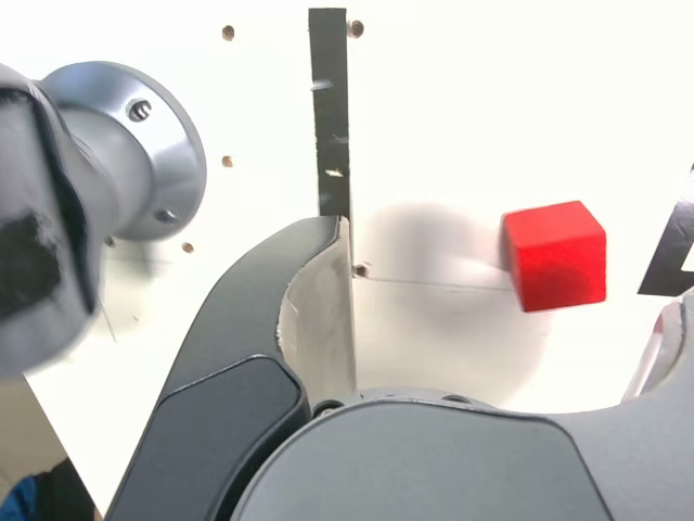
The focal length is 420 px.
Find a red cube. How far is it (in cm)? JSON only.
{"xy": [555, 243], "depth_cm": 19.8}
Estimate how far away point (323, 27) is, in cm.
20.2
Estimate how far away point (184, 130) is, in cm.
23.1
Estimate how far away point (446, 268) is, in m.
0.26
